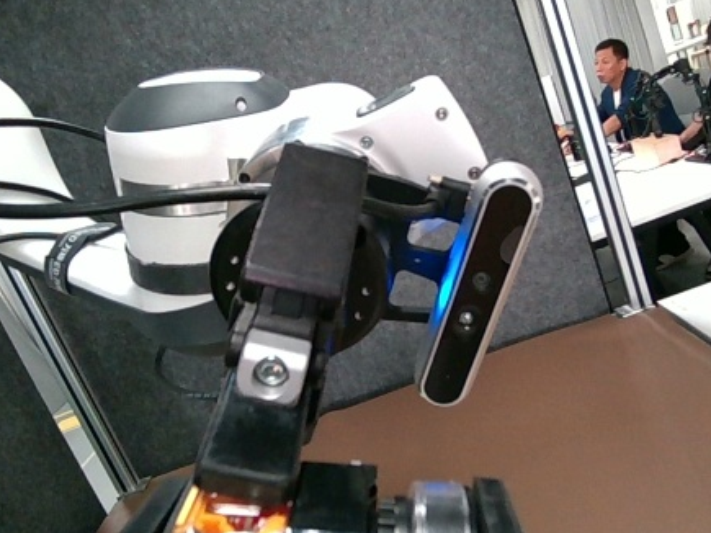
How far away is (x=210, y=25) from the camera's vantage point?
1247mm

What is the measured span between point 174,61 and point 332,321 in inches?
48.63

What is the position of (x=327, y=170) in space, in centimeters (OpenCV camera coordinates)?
(-0.7, -2.5, 16.9)

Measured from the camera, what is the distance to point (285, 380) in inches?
5.75

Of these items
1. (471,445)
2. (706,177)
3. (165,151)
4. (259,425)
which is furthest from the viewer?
(706,177)

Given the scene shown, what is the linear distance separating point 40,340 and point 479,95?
104.0 centimetres

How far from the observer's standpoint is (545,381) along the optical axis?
45.06 inches

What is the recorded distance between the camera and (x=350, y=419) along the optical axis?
1305 millimetres

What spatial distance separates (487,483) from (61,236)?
33.9cm

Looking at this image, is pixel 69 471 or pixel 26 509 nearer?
pixel 26 509

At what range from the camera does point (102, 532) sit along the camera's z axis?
1.27m

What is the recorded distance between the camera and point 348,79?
1263 mm

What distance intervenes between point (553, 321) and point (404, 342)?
32.2 cm

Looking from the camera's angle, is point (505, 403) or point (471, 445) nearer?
point (471, 445)

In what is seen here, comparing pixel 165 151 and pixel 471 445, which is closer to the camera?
pixel 165 151

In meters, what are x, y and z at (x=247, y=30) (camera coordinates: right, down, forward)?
(-0.210, -0.461, 1.248)

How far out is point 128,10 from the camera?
1.25 meters

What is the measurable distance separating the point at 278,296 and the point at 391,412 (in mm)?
1148

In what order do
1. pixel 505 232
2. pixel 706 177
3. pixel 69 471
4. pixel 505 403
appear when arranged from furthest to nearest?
pixel 706 177, pixel 69 471, pixel 505 403, pixel 505 232

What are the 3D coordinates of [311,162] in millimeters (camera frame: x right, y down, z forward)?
(-12, -28, 169)

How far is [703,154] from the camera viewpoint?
7.566 feet

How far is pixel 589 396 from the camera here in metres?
1.04

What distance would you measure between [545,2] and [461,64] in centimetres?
19.1
